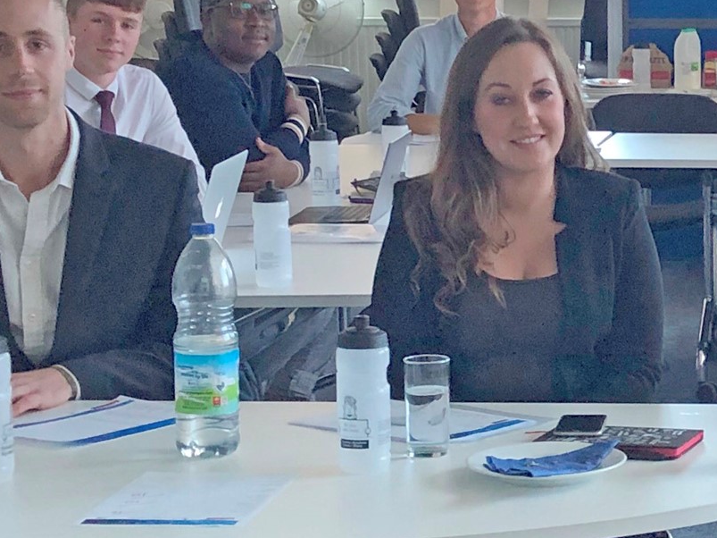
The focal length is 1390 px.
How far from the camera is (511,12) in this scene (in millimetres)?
8975

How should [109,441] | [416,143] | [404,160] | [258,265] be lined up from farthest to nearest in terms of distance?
1. [416,143]
2. [404,160]
3. [258,265]
4. [109,441]

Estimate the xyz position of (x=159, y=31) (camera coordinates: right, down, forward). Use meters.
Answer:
(-1.19, -1.43, 8.50)

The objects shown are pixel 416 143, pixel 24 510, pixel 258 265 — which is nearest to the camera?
pixel 24 510

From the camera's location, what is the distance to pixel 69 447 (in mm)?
1842

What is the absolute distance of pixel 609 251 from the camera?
2262mm

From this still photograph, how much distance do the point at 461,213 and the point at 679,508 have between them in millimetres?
872

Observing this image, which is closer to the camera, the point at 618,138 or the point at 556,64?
the point at 556,64

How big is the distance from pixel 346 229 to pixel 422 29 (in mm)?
2433

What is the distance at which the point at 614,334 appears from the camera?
2267 millimetres

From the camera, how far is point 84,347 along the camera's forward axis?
2.27 metres

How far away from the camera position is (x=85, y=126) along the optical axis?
2359 millimetres

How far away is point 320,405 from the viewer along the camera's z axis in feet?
6.67

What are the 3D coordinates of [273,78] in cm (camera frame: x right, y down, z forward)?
(-28, -63, 463)

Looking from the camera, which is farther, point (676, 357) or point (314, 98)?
point (314, 98)

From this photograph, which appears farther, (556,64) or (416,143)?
(416,143)

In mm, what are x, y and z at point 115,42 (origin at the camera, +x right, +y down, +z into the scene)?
(-651, -609, 3810)

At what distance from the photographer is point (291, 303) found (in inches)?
106

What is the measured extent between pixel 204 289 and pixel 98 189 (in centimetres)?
25

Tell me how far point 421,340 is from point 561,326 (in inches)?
9.2

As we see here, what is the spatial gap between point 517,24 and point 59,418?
1.01 meters

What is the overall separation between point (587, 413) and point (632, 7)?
517cm

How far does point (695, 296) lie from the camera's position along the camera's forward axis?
19.9 feet
